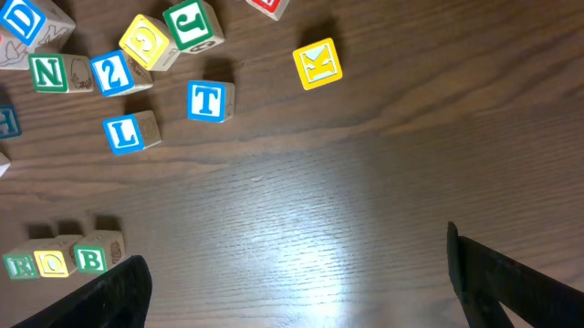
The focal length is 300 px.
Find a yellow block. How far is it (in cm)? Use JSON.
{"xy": [144, 41], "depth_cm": 22.4}
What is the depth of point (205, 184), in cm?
28.6
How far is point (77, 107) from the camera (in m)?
0.274
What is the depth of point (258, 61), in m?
0.251
